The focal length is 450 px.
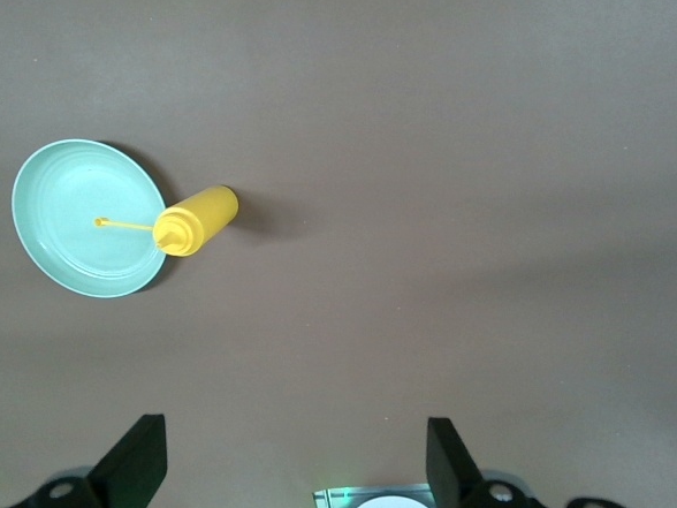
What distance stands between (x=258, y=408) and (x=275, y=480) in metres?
0.133

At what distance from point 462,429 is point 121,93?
614mm

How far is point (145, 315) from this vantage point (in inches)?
23.52

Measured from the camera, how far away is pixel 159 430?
0.471 ft

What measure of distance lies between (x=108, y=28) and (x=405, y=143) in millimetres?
355

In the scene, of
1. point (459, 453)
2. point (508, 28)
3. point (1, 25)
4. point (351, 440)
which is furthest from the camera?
point (351, 440)

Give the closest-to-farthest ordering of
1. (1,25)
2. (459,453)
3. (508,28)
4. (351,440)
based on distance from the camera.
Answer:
(459,453), (508,28), (1,25), (351,440)

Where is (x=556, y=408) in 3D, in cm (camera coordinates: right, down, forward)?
(29.5, 20.9, 59.8)

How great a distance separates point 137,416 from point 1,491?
30.7cm

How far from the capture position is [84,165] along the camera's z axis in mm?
535

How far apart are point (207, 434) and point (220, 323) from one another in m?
0.189

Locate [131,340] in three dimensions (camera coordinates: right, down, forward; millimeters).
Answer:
(-288, 121, 610)

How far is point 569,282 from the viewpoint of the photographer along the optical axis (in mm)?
545

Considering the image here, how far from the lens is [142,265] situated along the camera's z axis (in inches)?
22.14

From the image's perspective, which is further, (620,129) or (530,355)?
(530,355)

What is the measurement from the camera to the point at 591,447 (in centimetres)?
61.2

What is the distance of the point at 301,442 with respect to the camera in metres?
0.643

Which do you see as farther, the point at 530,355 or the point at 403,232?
the point at 530,355

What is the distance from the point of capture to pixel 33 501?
10.0 centimetres

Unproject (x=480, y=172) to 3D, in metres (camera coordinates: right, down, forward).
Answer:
(0.162, -0.093, 0.513)

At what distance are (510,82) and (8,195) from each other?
0.622m

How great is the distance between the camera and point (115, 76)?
0.508m

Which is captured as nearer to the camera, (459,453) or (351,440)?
(459,453)
